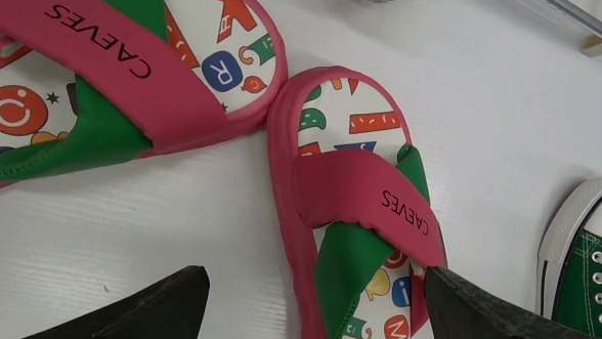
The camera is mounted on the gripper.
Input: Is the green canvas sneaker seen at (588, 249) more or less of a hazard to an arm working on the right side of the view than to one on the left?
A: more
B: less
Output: A: more
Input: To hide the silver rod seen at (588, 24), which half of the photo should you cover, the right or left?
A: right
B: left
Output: A: right
